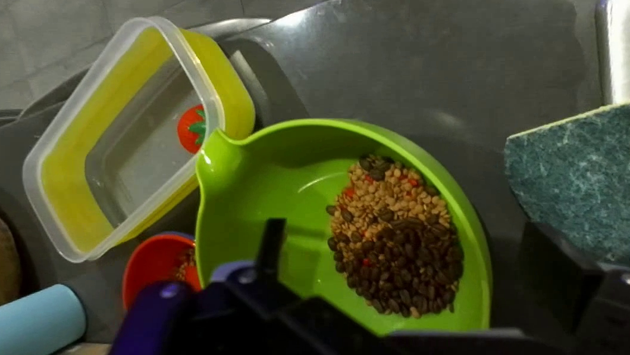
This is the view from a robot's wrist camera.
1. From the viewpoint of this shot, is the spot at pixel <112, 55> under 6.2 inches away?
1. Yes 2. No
2.
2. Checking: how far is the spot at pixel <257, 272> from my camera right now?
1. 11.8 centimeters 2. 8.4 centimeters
1.
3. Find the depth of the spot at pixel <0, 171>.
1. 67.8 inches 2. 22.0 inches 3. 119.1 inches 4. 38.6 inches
2.
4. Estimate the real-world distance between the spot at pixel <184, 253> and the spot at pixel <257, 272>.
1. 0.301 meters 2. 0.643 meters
1.
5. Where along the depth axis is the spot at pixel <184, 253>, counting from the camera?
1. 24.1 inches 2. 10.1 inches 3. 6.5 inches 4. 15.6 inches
4.
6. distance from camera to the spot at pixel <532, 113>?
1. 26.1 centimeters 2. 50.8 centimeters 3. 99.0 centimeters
1.
